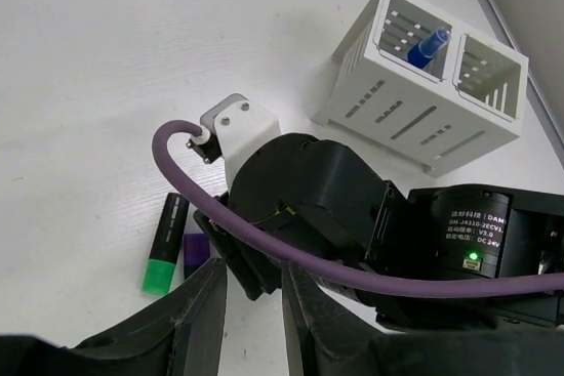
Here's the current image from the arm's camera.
> Measure the straight-line distance from the purple-capped highlighter seen at x=196, y=243 to the green-capped highlighter seen at x=164, y=253. In centimeters, please. A rough figure will do. Reply in plain English.
Straight line: 3 centimeters.
> What is the real-world size of the white two-compartment box seen at x=444, y=114 at its longest, in centimeters? A rough figure will do. Reply in plain English.
23 centimeters end to end.
